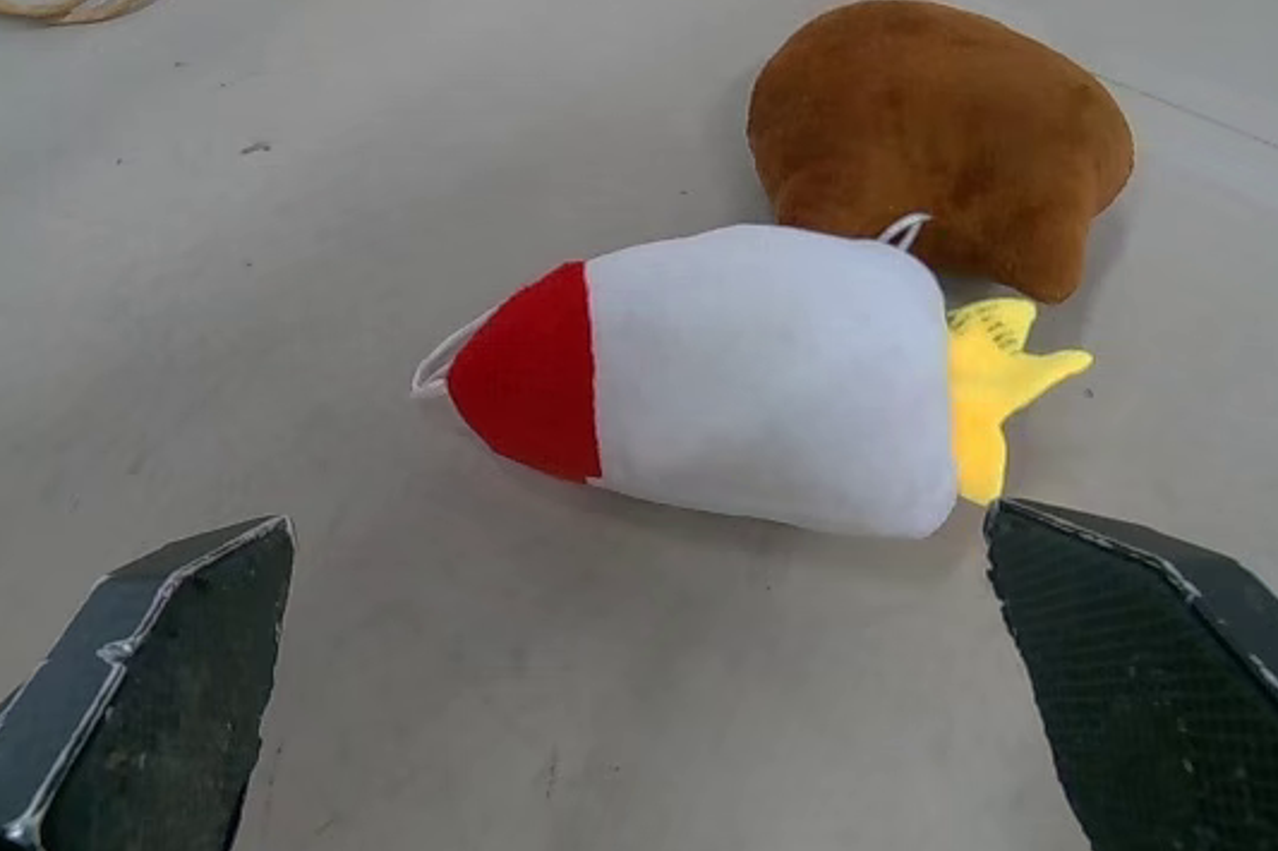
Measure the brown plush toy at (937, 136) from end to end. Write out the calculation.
True size ≈ 9.8 cm
Edge pixels: (756, 82), (1119, 191)
Size in pixels = √((1119 - 756)² + (191 - 82)²) = 379 px
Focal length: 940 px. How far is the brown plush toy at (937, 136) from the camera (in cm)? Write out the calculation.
Distance = focal length · true size / size in pixels = 940 · 9.8 / 379 = 24.3 cm
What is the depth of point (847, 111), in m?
0.24
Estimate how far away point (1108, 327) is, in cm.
24.0
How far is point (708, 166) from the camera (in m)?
0.28
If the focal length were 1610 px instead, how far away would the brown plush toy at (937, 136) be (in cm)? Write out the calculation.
Distance = focal length · true size / size in pixels = 1610 · 9.8 / 379 = 41.6 cm
